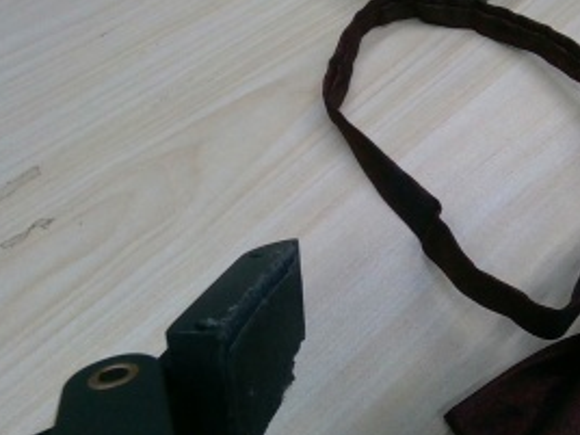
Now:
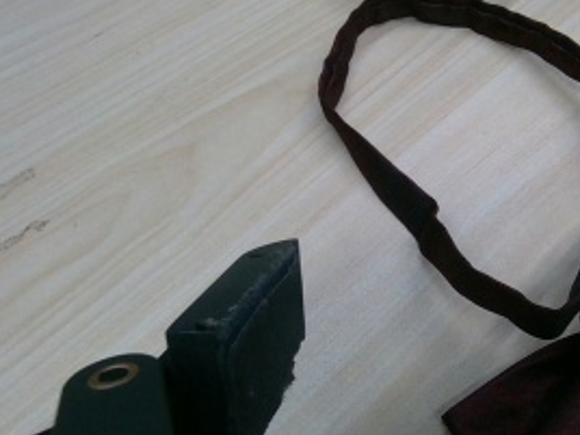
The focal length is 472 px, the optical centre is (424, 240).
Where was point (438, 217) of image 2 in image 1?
[441, 217]
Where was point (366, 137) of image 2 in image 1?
[370, 137]
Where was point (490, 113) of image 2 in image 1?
[493, 114]
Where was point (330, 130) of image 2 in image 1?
[334, 131]
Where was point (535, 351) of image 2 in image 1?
[538, 351]
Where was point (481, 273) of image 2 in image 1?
[484, 273]
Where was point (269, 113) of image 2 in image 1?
[273, 113]
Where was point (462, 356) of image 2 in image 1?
[464, 355]
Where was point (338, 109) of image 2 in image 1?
[342, 109]
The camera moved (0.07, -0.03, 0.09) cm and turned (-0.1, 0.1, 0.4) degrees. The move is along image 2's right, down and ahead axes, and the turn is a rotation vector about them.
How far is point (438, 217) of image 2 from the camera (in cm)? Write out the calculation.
Match in image 1: (441, 217)
Lens distortion: small
Corrected for the turn = (441, 217) rotated by (0.1, -0.1, -0.4) degrees = (440, 216)
Parallax in x = 440 - 438 = 2 px, too small to triangulate
Estimated depth ~ 16.6 cm
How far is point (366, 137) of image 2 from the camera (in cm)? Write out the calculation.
Match in image 1: (370, 137)
Lens distortion: small
Corrected for the turn = (370, 137) rotated by (0.1, -0.1, -0.4) degrees = (368, 136)
Parallax in x = 368 - 366 = 2 px, too small to triangulate
Estimated depth ~ 18.4 cm
